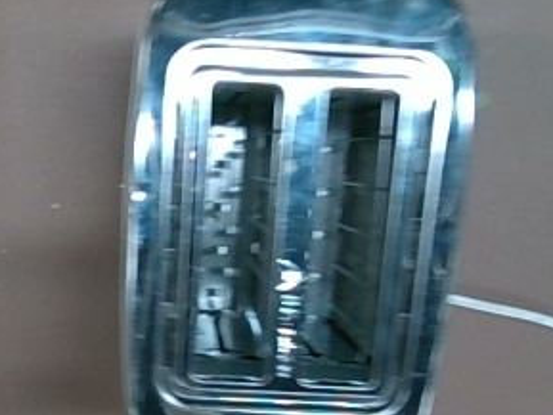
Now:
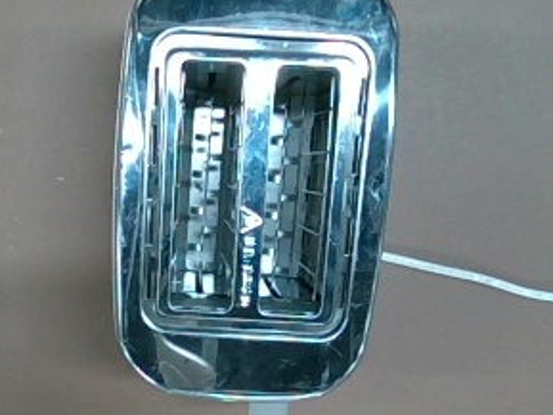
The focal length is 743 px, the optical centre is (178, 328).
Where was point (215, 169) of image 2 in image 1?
[234, 196]
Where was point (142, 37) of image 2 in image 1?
[161, 50]
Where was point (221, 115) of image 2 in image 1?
[242, 136]
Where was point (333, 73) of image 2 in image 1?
[392, 96]
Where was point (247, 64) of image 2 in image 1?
[289, 84]
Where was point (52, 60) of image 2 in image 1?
[45, 69]
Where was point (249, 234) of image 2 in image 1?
[290, 292]
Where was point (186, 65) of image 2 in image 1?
[217, 87]
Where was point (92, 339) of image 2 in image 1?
[92, 387]
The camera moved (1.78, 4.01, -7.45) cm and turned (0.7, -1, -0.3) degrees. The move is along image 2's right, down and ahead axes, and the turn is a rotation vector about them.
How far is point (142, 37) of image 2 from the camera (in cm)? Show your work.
Match in image 1: (161, 50)
Lens distortion: small
Corrected for the turn = (161, 50) rotated by (-0.7, 1, 0.3) degrees = (175, 60)
Parallax in x = 175 - 142 = 33 px
Pixels from centre = 175 - 178 = -3 px
Depth = (focal length * move right - pixels from centre * move ahead) / parallax = (743 * 1.78 - (-3) * (-7.45)) / 33 = (1322.54 - 22.35) / 33 = 1300.19 / 33 = 39.4 cm
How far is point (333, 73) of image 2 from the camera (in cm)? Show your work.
Match in image 1: (392, 96)
Lens distortion: small
Corrected for the turn = (392, 96) rotated by (-0.7, 1, 0.3) degrees = (406, 106)
Parallax in x = 406 - 333 = 73 px
Pixels from centre = 406 - 178 = 228 px
Depth = (focal length * move right - pixels from centre * move ahead) / parallax = (743 * 1.78 - 228 * (-7.45)) / 73 = (1322.54 - (-1698.6)) / 73 = 3021.14 / 73 = 41.4 cm
